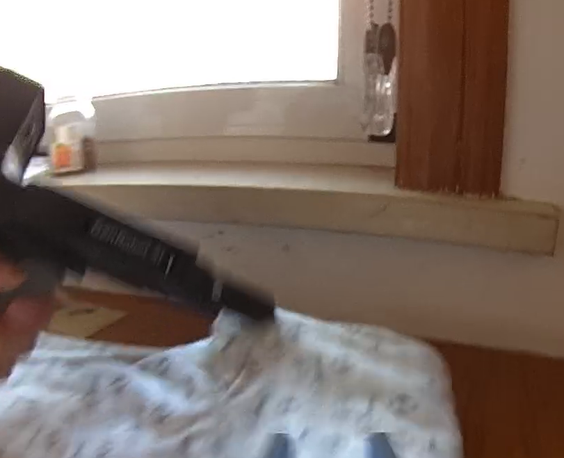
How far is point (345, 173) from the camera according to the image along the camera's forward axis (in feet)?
1.42

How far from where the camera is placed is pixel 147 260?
23.4 centimetres

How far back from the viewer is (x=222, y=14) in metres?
0.51

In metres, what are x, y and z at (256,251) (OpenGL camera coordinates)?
(-0.021, -0.018, -0.426)

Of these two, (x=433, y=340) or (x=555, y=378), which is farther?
(x=433, y=340)

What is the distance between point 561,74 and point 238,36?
32.1 centimetres

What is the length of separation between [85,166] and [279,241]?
23.5cm

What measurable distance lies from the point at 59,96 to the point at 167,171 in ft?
0.82

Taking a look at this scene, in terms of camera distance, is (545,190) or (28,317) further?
(545,190)

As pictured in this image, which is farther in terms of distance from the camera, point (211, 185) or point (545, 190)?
point (211, 185)

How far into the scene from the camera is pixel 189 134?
0.54 m

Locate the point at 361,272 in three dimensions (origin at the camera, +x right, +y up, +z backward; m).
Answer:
(0.061, -0.033, -0.393)

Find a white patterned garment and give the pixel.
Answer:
[194,406]

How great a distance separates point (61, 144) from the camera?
50.0 cm

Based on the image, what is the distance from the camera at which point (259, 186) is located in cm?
37.7

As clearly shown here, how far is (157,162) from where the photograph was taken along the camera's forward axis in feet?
1.78

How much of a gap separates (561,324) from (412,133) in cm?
17.8

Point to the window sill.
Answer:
(318, 204)

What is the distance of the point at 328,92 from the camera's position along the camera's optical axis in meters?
0.47
